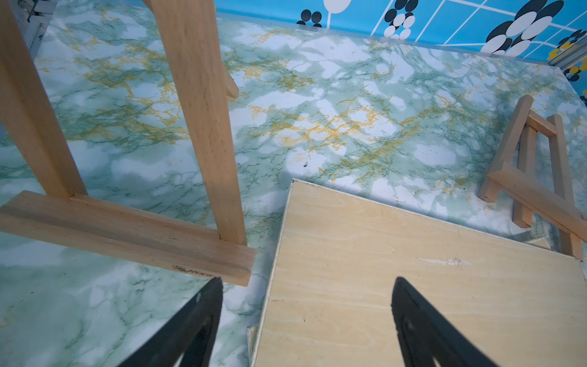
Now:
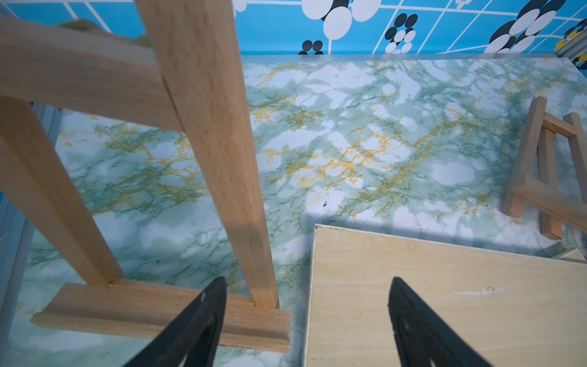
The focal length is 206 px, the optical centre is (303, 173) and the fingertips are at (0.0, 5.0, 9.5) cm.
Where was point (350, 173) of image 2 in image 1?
[334, 140]
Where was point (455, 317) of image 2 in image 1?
[419, 281]
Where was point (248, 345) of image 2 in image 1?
[207, 271]
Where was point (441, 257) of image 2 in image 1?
[413, 225]
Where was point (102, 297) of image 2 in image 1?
[61, 208]
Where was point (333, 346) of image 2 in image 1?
[295, 291]
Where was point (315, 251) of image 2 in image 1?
[289, 202]
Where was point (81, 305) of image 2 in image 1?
[38, 212]
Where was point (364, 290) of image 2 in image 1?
[333, 245]
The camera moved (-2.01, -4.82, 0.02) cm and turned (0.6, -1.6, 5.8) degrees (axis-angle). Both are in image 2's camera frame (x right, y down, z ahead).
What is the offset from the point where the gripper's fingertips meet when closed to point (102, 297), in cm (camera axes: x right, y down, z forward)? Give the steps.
Match in image 1: (61, 208)
Lens distortion: small, but non-square pixels can throw off triangulation
Depth ≈ 16.9 cm
Right of the camera ≈ -16.5 cm
Down from the camera ≈ 9.6 cm
Offset = (right, down, depth) - fingertips = (-16.5, 9.6, 16.9) - (0.0, 5.0, 9.5) = (-16.5, 4.6, 7.4) cm
Between the fingers? no
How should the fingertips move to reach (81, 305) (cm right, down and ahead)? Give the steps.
Match in image 1: (38, 212)
Lens distortion: small, but non-square pixels can throw off triangulation
Depth ≈ 16.4 cm
Right of the camera ≈ -17.7 cm
Down from the camera ≈ 9.9 cm
Offset = (right, down, depth) - fingertips = (-17.7, 9.9, 16.4) - (0.0, 5.0, 9.5) = (-17.7, 4.9, 6.9) cm
Between the fingers? no
